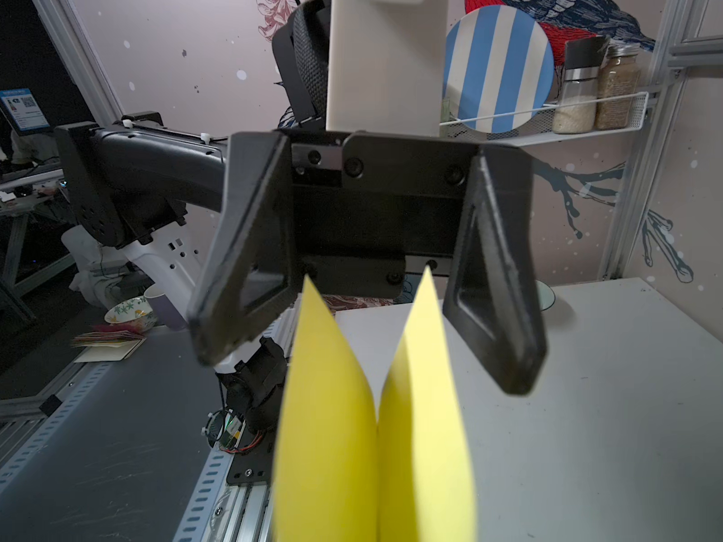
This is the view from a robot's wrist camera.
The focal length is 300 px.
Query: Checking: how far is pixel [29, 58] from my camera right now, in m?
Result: Looking through the camera, pixel [29, 58] is about 0.608 m away.
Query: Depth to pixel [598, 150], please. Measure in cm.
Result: Seen from the camera, pixel [598, 150] lies at a depth of 60.8 cm.
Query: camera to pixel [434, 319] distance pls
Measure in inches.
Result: In this image, the depth of pixel [434, 319] is roughly 2.6 in.
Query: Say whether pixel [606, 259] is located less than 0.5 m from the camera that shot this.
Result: no
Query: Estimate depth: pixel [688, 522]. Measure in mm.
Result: Looking through the camera, pixel [688, 522] is about 326 mm away.
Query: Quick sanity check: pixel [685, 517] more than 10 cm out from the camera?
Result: yes
